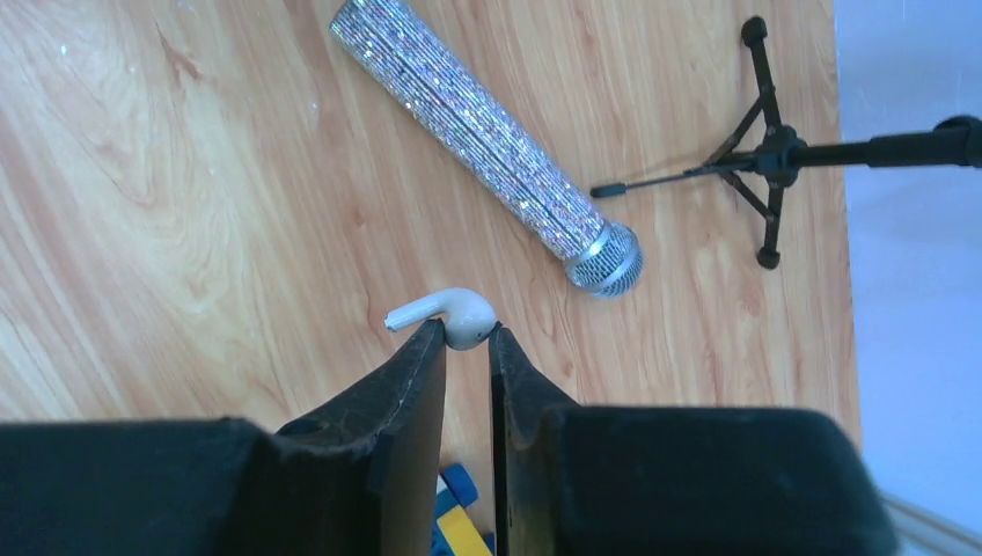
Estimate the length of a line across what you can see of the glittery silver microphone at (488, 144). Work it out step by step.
Real span ≈ 3.6 cm
Opposite edges: (467, 166), (513, 119)
Apparent span = √((513 − 467)² + (166 − 119)²) = 66 px
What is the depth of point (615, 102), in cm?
34.6
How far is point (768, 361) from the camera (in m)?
0.457
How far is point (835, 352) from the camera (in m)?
0.500
